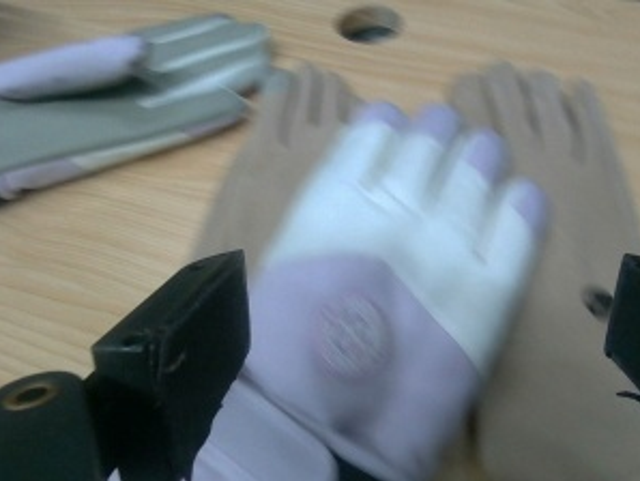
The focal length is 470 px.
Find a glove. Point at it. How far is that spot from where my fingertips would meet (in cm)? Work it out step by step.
Where the fingertips would meet: at (418, 284), depth ≈ 11.2 cm
Glove: at (59, 112), depth ≈ 27.3 cm
Forward = object depth - fingertip depth = 27.3 - 11.2 = 16.1 cm
Right of the fingertips ≈ -19.9 cm
Down from the fingertips ≈ -9.2 cm
Total distance = √(forward² + right² + down²) = √(16.1² + (-19.9)² + (-9.2)²) = 27.2 cm
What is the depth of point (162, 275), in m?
0.24
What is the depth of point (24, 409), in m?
0.06
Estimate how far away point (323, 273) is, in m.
0.18
